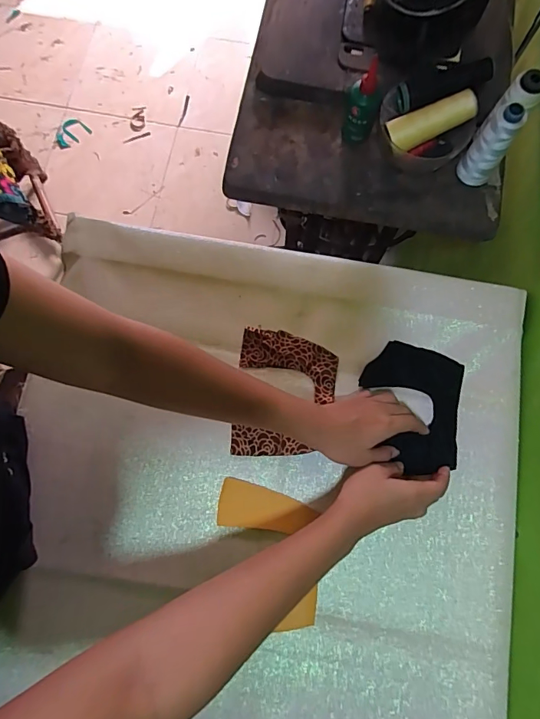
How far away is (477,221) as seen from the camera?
59.0cm

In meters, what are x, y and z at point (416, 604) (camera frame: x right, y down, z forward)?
(0.162, 0.272, 0.474)

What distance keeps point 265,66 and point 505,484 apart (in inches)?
25.93

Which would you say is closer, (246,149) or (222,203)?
(246,149)

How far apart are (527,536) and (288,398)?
0.319m

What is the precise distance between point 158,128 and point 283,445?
144.4 centimetres

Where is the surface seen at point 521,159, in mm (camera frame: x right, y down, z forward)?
(398, -318, 677)

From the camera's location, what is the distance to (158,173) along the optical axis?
59.68 inches

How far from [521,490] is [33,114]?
1860 millimetres

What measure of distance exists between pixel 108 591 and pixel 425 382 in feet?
1.440

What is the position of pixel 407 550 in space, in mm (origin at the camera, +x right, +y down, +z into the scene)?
(157, 219, 488)

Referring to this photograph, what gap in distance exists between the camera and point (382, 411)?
453 mm

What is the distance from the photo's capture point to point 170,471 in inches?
20.01

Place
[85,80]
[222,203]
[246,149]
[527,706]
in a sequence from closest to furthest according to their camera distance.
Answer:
[527,706], [246,149], [222,203], [85,80]

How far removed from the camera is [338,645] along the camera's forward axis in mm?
465

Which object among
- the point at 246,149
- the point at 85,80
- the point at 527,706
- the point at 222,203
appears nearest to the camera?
the point at 527,706

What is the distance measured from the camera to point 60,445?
0.512 meters

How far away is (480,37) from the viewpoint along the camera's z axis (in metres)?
0.701

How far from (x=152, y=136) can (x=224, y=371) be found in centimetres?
144.1

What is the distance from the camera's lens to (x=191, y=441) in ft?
1.695

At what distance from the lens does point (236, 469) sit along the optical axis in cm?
50.8

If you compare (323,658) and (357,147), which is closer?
(323,658)
